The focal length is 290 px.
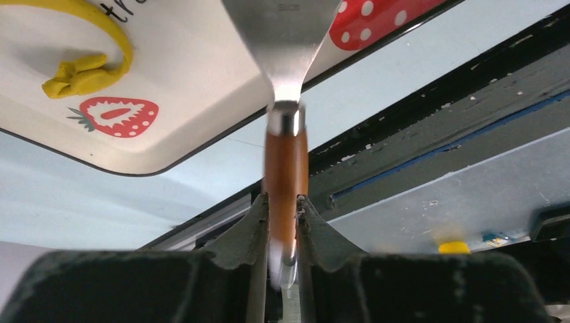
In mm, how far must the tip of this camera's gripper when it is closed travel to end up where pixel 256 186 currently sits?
214

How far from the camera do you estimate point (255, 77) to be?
0.665 feet

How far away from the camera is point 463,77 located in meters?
0.23

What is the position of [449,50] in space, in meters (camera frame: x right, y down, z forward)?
(0.113, -0.078, 0.200)

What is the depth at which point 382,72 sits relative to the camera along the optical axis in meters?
0.21

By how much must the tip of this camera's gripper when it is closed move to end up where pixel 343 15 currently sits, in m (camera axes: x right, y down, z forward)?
(0.035, -0.105, 0.019)

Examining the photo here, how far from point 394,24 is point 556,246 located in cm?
67.6

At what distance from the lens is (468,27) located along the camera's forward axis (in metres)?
0.19

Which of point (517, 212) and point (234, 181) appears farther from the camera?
point (517, 212)

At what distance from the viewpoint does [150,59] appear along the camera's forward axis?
18.5cm

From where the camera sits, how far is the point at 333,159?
30.8 centimetres

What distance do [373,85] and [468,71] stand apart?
0.250ft

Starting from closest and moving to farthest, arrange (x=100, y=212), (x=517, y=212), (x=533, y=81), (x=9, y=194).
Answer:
(x=533, y=81), (x=9, y=194), (x=100, y=212), (x=517, y=212)

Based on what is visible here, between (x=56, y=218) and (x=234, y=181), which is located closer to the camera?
(x=234, y=181)

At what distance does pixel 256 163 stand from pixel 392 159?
0.475 feet

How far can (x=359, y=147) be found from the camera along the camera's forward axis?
292 mm

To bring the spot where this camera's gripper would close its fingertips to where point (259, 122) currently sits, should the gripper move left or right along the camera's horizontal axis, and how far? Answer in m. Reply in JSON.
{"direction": "left", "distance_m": 0.022}

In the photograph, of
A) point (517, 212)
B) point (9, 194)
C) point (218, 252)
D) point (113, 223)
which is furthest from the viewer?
point (517, 212)

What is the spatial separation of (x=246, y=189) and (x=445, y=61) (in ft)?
0.82

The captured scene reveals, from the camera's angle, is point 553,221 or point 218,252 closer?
point 218,252

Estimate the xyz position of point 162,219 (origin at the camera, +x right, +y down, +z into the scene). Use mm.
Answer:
(-175, 81, 403)

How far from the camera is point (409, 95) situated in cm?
24.5

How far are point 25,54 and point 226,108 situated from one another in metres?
0.13

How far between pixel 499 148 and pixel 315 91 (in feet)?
0.71

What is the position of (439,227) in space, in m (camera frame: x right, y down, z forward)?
(0.265, 0.113, 0.499)

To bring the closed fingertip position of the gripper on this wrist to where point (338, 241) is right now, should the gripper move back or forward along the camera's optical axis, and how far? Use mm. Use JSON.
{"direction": "back", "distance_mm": 65}

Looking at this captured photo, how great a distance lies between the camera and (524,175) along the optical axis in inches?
14.04
